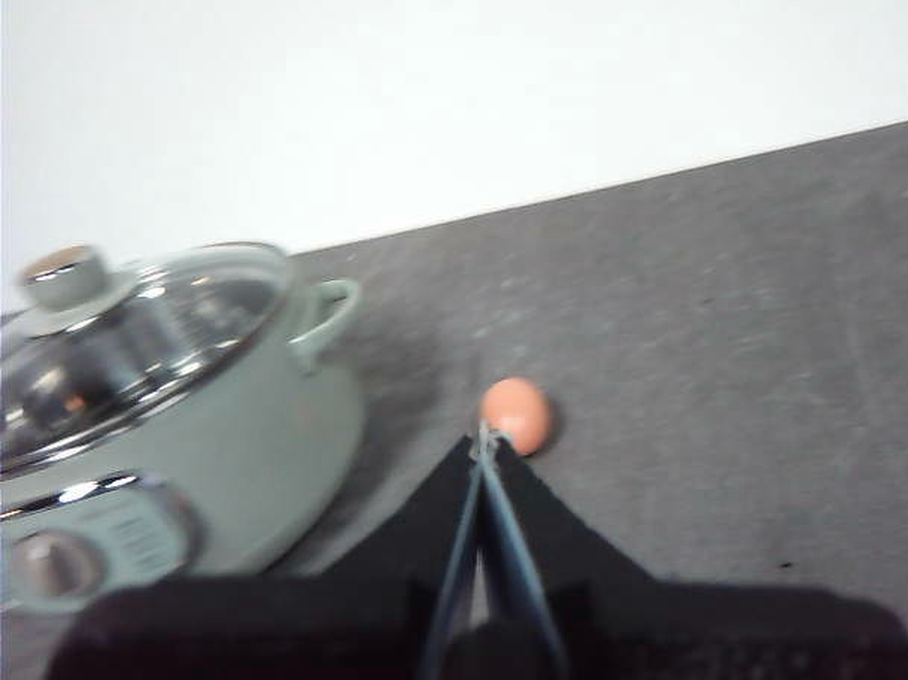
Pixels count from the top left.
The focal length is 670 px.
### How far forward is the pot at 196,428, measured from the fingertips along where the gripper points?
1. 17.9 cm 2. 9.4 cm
1.

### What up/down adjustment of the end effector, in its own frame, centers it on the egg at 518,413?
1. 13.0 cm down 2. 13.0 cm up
1.

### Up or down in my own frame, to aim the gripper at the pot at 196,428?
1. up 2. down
2.

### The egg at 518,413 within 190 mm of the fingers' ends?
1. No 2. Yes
1.

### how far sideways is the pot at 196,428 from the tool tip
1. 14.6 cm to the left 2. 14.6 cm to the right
1.

